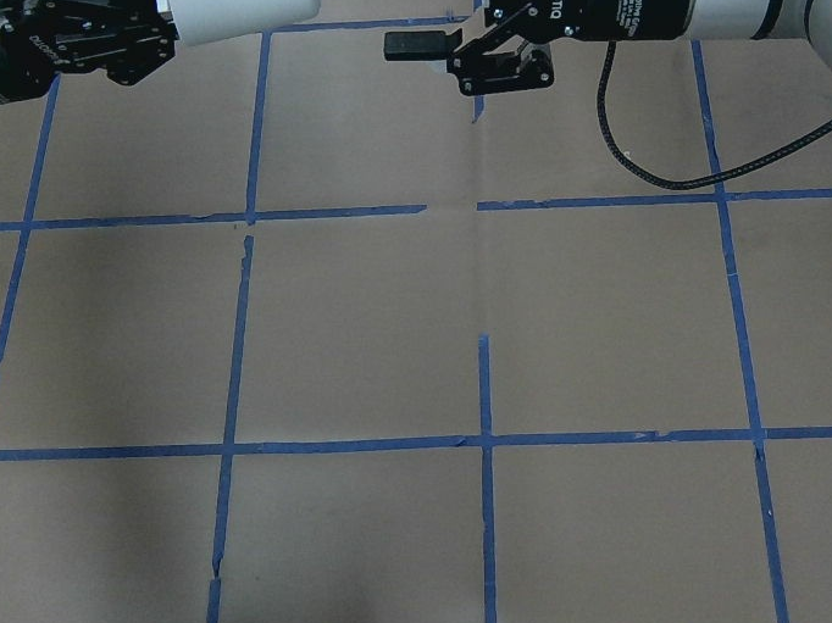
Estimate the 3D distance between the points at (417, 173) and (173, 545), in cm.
42.6
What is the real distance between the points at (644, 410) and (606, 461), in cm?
6.1
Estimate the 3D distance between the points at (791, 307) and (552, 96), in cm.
33.1
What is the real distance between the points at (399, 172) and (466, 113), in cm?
10.1
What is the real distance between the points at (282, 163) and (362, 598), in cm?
43.9
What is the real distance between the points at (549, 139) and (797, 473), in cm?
40.3
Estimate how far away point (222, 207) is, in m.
0.900
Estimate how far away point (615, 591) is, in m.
0.723
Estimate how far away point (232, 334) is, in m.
0.841
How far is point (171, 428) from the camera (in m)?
0.802
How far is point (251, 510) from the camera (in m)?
0.770
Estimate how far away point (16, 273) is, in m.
0.879
